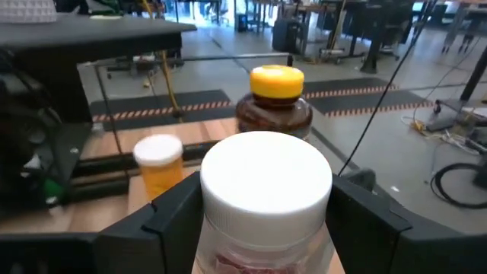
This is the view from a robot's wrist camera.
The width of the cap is 4.4 centimeters.
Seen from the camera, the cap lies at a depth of 8.3 centimeters.
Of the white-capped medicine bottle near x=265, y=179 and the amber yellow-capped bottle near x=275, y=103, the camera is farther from the amber yellow-capped bottle.
